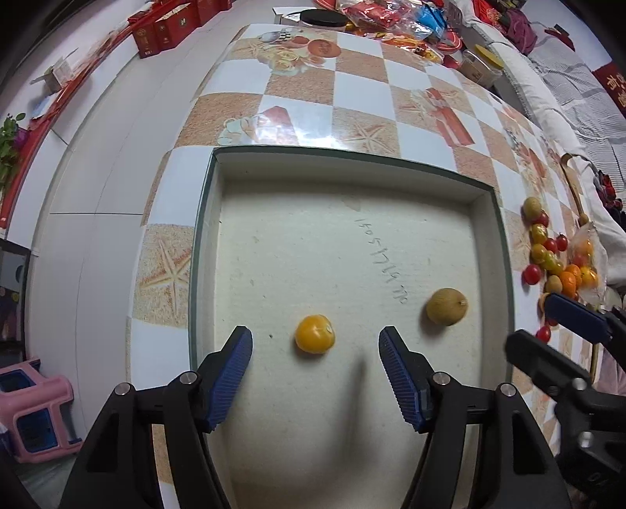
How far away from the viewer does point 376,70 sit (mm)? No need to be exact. 210 mm
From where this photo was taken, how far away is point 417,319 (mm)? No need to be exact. 155 mm
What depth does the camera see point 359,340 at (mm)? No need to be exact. 147 mm
